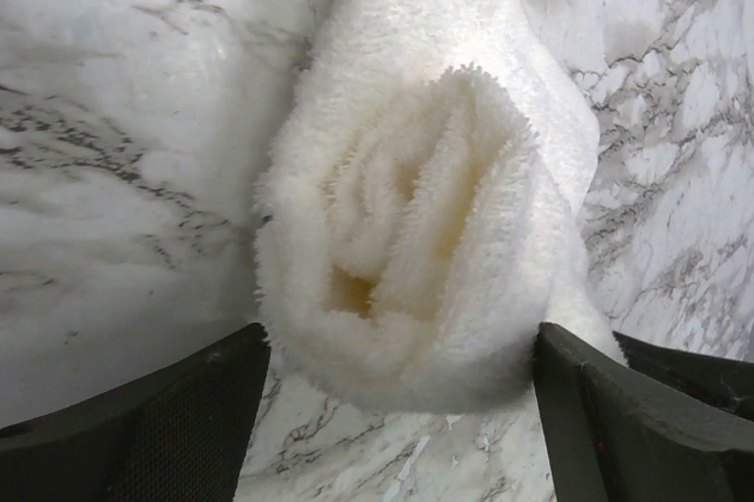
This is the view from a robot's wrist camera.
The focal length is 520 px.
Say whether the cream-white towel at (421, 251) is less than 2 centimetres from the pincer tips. No.
